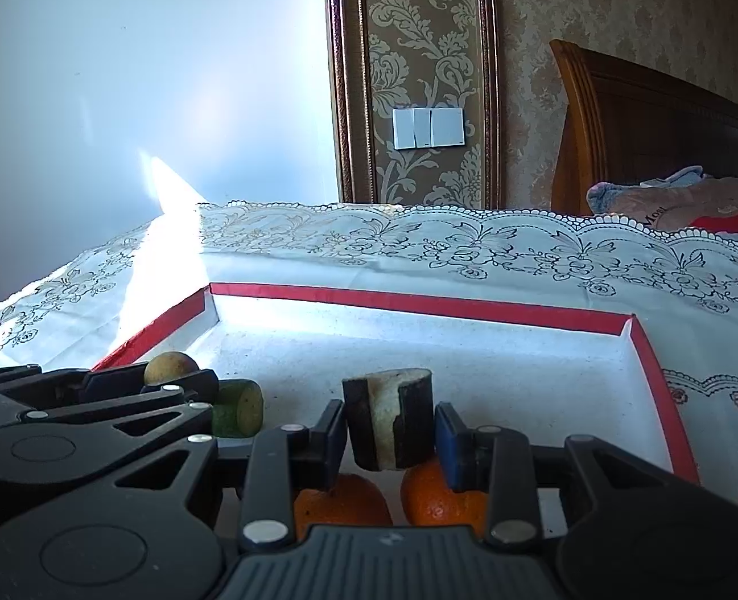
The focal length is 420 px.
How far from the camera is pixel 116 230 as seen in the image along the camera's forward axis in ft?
2.599

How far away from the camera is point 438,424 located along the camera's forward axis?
0.124 m

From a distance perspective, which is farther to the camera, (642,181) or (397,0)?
(642,181)

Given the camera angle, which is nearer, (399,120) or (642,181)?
(399,120)

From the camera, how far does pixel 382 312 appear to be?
28.4cm

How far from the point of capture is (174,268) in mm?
457

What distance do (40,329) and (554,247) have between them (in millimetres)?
566

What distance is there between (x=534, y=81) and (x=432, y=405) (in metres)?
1.121

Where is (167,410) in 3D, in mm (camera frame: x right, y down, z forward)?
(-65, 35, 123)

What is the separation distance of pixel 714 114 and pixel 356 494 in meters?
2.053

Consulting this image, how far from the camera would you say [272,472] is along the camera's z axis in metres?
0.076

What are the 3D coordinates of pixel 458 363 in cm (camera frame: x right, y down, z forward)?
(5.6, 3.9, 25.8)

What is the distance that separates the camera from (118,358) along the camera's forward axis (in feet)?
0.797

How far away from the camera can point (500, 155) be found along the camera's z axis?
0.980 meters

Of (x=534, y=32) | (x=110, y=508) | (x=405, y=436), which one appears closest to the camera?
(x=110, y=508)

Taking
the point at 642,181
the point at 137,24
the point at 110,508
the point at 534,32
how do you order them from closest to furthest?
1. the point at 110,508
2. the point at 137,24
3. the point at 534,32
4. the point at 642,181

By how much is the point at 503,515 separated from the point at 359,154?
33.36 inches

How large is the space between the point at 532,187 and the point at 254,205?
0.785 metres

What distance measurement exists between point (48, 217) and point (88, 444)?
36.29 inches

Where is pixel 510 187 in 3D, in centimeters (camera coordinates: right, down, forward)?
(37.5, -30.2, 106.1)

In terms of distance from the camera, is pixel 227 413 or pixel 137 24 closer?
pixel 227 413

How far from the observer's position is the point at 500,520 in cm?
5.9

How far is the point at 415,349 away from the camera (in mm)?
275
